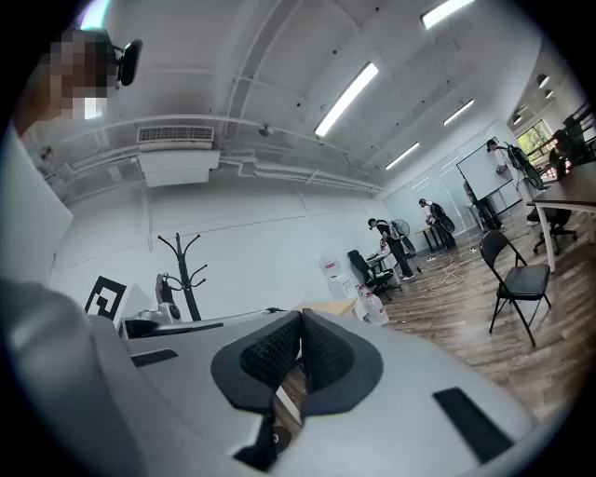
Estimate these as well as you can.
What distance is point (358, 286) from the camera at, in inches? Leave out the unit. 97.2
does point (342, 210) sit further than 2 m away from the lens yes
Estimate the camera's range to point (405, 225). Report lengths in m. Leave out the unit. 4.099
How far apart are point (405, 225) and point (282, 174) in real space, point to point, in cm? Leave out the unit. 426.9
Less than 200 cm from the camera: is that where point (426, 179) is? no
